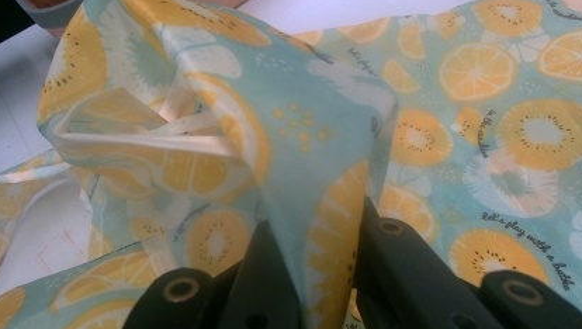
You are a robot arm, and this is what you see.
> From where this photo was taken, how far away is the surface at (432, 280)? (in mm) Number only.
56
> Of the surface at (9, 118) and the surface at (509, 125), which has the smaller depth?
surface at (509, 125)
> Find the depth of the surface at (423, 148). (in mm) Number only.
204
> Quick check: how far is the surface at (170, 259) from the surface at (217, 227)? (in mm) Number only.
37
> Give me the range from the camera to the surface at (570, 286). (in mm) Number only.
154
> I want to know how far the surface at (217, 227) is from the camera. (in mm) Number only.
207
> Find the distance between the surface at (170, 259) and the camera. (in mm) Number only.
202
